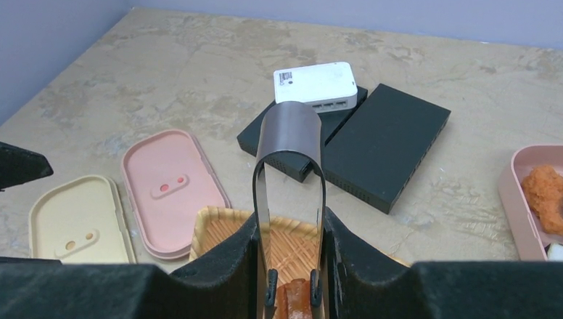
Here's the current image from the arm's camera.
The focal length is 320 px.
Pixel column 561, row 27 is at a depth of 43.6 centimetres.
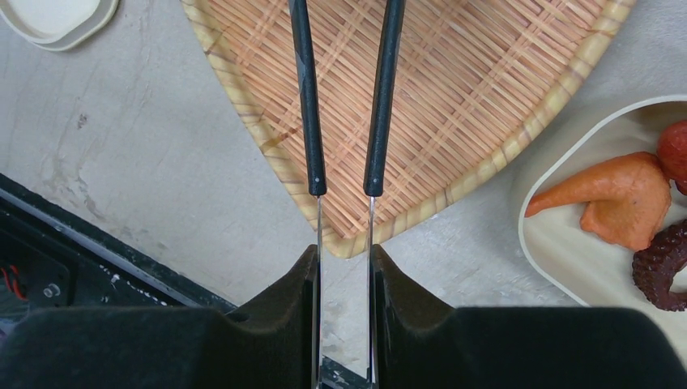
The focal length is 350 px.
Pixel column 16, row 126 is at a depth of 29.3 centimetres.
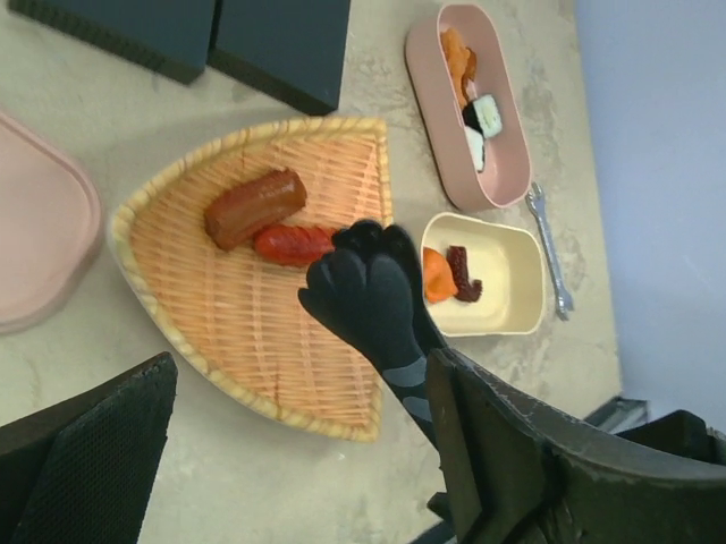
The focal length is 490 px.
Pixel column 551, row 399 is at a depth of 58.9 centimetres.
